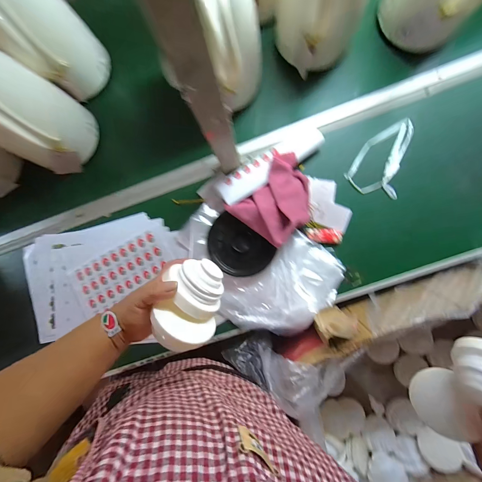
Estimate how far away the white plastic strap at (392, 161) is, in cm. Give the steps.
Endpoints: (409, 118), (389, 197)
Real size ≈ 16.6 cm
Size in the image = √((409 − 389)² + (197 − 118)²) = 81 px
Focal length ≈ 250 px
Distance from the camera = focal length × real size / size in the image = 250 × 16.6 / 81 = 51.2 cm
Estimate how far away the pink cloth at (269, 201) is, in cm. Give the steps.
Endpoints: (294, 155), (233, 216)
Real size ≈ 16.8 cm
Size in the image = √((294 − 233)² + (216 − 155)²) = 86 px
Distance from the camera = focal length × real size / size in the image = 250 × 16.8 / 86 = 48.8 cm
